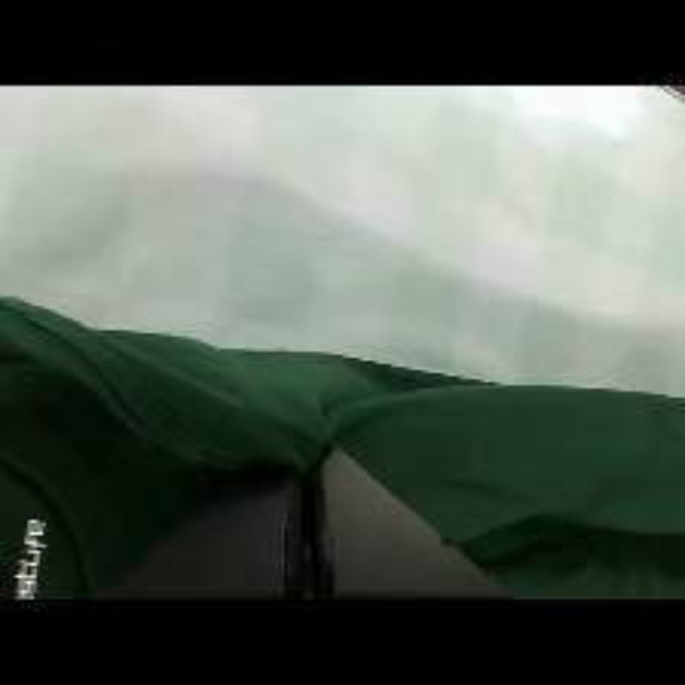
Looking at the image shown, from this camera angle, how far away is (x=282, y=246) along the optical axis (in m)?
0.28

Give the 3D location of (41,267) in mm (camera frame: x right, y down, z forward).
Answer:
(-92, -29, 242)

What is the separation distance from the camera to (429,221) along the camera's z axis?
317 mm

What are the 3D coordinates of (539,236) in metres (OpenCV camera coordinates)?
(0.105, -0.056, 0.349)

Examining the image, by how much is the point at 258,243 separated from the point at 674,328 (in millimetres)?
252

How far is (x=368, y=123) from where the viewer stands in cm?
29.7

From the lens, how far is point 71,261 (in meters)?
0.25

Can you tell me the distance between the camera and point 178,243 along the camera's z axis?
0.866 ft

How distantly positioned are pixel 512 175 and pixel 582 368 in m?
0.10

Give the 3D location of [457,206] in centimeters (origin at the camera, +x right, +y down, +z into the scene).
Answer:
(6.1, -6.5, 32.3)

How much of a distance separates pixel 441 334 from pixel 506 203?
6.9 centimetres

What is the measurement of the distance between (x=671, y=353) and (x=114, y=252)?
1.002ft

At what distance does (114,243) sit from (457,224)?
0.494 ft

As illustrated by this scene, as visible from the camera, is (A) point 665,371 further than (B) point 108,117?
Yes

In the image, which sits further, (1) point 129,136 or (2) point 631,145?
(2) point 631,145

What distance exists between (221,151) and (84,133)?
4.9cm

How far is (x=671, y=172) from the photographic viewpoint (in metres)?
0.39

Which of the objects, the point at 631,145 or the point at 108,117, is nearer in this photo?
the point at 108,117

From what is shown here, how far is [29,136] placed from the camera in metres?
0.24

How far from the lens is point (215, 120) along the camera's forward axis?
0.27 m

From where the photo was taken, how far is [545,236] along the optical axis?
351mm
